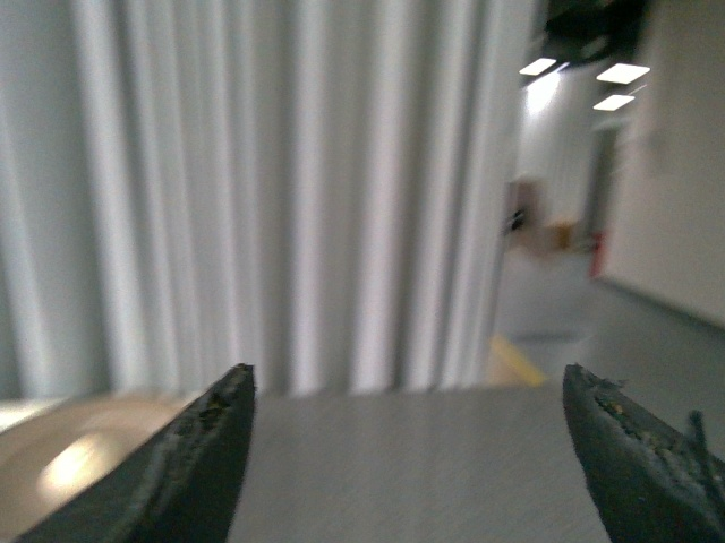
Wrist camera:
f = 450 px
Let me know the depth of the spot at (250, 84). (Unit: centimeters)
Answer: 54.2
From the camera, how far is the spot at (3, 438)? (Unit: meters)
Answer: 0.439
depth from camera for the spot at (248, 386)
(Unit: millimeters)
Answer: 97
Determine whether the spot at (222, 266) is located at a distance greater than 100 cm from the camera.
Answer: no
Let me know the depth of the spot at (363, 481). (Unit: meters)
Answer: 0.467
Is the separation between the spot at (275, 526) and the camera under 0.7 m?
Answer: yes
